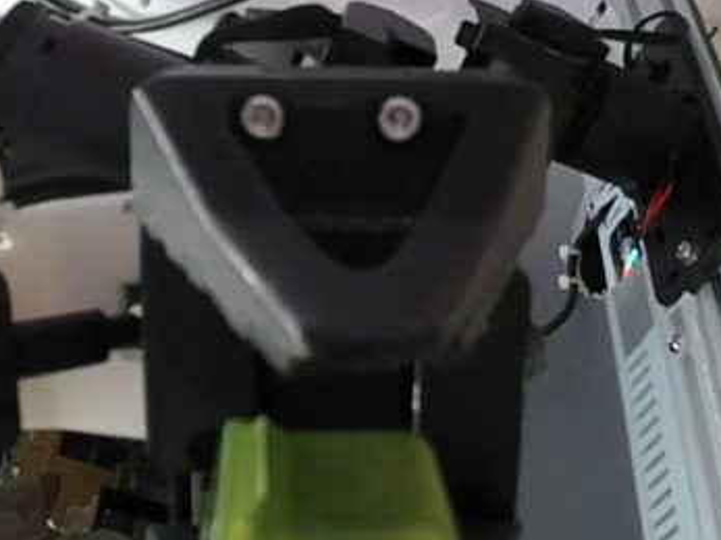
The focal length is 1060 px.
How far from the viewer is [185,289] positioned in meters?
0.17

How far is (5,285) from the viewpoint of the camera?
0.596 ft

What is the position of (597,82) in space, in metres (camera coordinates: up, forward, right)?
(0.098, 0.542, 0.124)

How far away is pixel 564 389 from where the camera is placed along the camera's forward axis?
2.056ft

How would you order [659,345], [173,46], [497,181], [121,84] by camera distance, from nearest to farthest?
[497,181] < [121,84] < [173,46] < [659,345]

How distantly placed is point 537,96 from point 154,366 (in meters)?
0.08

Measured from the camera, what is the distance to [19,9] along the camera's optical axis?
9.88 inches

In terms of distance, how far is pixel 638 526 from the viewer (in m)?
0.50

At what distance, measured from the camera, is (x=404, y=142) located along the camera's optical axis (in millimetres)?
154

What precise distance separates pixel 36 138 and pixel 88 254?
0.06 meters

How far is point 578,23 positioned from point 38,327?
394mm

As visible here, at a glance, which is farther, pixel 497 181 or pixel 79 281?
pixel 79 281

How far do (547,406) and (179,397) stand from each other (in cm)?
48.8

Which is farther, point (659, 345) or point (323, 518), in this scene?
point (659, 345)

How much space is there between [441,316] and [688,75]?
1.726 ft

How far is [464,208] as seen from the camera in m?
0.13

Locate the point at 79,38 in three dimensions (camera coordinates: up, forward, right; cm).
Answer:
(5.7, 25.3, -6.9)

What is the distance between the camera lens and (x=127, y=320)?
202 millimetres

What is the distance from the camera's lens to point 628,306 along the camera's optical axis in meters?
0.58

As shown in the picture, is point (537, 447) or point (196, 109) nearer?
point (196, 109)

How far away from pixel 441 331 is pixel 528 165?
4.5 cm

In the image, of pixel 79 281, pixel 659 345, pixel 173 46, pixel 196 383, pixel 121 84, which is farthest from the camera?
pixel 659 345

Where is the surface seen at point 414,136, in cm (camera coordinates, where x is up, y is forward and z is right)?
(2.0, 15.5, 0.8)
